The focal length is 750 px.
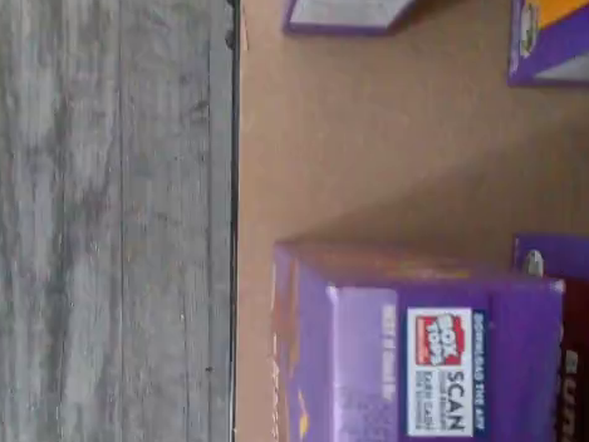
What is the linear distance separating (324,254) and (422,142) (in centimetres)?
11.8

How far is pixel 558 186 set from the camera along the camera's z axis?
35.3cm

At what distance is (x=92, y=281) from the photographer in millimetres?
405

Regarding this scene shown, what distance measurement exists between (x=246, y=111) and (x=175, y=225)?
0.309ft

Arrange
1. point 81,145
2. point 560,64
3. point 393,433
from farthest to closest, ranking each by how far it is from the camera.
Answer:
point 81,145 → point 560,64 → point 393,433

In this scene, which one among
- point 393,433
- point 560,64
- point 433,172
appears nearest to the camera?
point 393,433

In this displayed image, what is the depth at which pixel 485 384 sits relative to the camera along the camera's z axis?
146mm

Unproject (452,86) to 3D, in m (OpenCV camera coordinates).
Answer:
(0.072, -0.061, 0.348)

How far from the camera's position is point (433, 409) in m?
0.145

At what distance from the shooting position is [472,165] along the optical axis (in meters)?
0.350

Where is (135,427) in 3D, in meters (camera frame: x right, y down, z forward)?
(-0.087, 0.113, 0.409)

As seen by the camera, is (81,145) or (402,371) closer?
(402,371)

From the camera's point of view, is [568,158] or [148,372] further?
[148,372]

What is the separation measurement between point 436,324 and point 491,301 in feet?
0.038

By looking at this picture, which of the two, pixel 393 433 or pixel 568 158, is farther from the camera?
pixel 568 158

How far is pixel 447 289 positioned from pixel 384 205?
20.2 cm

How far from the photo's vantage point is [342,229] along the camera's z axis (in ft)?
1.135

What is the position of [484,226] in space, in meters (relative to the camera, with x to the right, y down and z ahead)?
(0.088, 0.003, 0.351)

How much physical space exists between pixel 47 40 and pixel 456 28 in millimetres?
209

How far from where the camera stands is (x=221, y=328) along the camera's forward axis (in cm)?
41.2

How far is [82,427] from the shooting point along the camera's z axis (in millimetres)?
406

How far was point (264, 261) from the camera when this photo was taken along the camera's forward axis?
34.4cm

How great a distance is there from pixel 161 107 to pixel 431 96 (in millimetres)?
146
